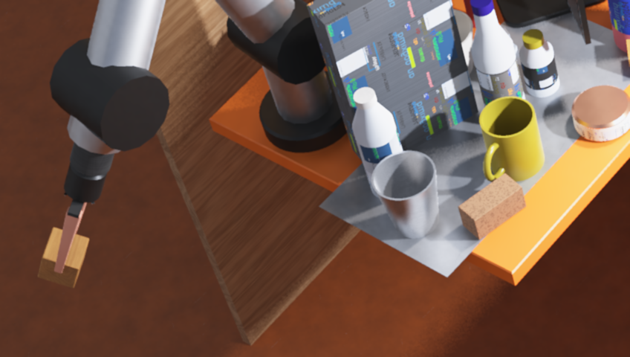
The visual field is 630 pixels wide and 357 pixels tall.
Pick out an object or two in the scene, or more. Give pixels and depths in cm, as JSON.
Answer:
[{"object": "box", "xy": [492, 206], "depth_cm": 284.3}, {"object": "cup", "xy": [408, 192], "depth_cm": 291.6}]

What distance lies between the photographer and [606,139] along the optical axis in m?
2.92

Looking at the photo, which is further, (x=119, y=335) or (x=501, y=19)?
(x=119, y=335)

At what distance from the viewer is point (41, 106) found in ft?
13.91

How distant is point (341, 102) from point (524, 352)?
0.81m

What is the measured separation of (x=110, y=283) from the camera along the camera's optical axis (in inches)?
152.40

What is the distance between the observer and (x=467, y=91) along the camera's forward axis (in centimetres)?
298.6

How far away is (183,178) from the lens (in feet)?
11.05

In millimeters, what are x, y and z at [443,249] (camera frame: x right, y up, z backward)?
(179, -99, -2868)

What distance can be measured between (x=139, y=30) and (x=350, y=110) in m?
0.38

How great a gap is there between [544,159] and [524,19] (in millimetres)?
283

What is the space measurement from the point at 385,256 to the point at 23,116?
35.84 inches

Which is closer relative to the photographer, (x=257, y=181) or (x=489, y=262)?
(x=489, y=262)

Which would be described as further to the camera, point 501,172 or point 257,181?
point 257,181

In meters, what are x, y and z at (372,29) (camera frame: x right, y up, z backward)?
(0.079, 0.204, -2.822)

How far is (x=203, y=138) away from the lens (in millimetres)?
3365

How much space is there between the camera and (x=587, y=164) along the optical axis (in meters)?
2.91

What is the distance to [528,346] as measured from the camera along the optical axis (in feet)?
11.66
